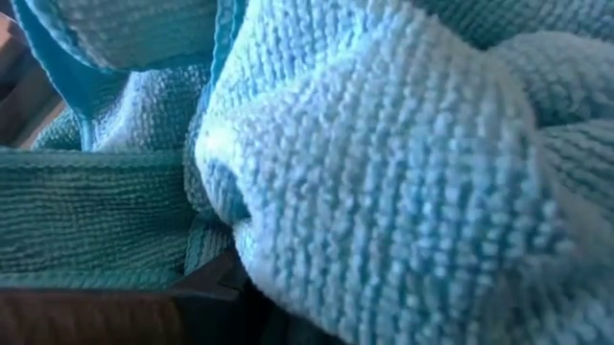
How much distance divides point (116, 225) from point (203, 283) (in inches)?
2.63

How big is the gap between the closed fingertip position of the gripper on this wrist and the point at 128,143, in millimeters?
81

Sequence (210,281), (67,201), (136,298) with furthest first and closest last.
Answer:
(67,201) > (210,281) > (136,298)

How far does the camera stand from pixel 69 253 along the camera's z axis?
0.338ft

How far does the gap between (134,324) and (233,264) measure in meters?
0.032

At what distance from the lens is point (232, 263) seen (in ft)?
0.225

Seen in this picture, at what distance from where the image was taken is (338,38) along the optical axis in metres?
0.065

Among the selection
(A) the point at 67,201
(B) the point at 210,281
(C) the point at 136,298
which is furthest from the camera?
(A) the point at 67,201

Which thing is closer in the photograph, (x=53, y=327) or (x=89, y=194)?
(x=53, y=327)

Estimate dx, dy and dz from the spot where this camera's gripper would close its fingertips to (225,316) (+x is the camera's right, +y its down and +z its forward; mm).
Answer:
(-23, 2, -63)

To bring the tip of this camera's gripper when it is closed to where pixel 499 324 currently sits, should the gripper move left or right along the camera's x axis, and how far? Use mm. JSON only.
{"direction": "right", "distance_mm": 21}

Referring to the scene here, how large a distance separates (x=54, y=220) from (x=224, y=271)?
77mm

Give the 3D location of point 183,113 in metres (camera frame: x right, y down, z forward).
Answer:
(-0.045, -0.022, 0.111)

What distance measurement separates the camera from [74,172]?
101mm

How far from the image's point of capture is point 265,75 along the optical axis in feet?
0.232

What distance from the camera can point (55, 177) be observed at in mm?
100

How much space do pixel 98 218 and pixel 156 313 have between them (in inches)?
3.48

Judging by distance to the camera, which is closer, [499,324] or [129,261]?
[499,324]

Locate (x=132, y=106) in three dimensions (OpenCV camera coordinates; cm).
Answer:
(-6.3, -2.5, 11.0)

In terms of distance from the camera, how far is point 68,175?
101mm

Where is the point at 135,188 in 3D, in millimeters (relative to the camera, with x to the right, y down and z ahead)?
(-59, 4, 105)

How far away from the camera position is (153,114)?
0.358ft

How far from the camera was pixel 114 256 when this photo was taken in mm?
107

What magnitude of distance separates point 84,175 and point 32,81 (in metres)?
0.075
